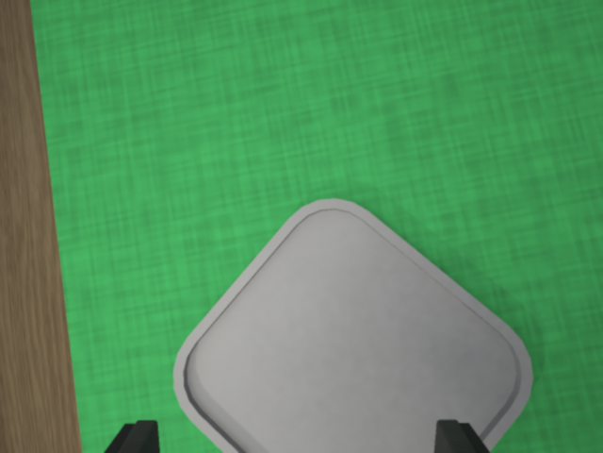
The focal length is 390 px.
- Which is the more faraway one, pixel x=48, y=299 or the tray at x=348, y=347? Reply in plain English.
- That's pixel x=48, y=299.
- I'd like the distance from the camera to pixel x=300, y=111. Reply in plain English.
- The camera is 332 mm from pixel x=300, y=111.
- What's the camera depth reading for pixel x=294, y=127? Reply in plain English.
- Looks like 331 mm.
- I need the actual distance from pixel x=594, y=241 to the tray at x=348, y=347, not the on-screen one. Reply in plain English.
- Roughly 209 mm in a straight line.
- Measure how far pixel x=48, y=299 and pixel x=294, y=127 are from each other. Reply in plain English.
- Around 1209 mm, point to point.
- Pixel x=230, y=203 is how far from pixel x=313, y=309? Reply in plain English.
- I get 110 mm.
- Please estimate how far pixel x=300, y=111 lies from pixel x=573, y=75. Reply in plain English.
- Around 224 mm.
